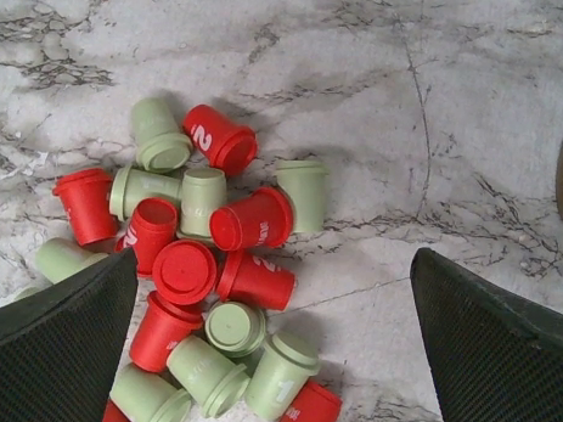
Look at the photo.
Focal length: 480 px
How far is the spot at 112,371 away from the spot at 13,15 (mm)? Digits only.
327

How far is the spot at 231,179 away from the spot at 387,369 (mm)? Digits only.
156

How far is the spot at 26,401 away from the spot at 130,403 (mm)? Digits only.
205

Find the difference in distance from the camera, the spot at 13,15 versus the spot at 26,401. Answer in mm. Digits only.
264

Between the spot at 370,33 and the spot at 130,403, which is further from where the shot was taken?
spot at 370,33

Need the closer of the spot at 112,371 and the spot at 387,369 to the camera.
spot at 112,371

